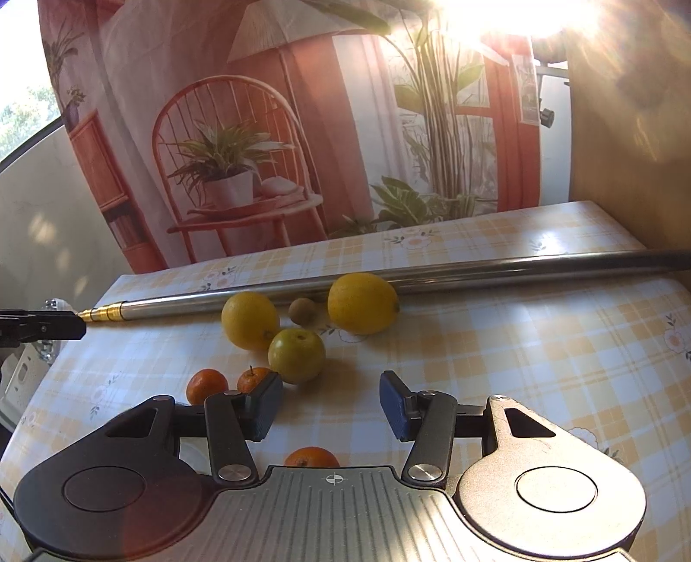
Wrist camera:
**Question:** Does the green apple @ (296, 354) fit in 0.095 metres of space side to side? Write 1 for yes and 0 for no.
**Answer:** 1

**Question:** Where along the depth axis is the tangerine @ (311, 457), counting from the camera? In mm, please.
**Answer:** around 187 millimetres

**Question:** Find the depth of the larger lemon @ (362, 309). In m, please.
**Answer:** around 0.270 metres

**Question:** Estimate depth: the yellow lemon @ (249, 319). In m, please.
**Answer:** around 0.289 metres

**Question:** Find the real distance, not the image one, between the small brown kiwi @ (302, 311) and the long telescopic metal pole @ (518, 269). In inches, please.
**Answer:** around 8.7 inches

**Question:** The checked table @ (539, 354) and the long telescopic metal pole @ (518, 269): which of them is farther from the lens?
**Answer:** the long telescopic metal pole

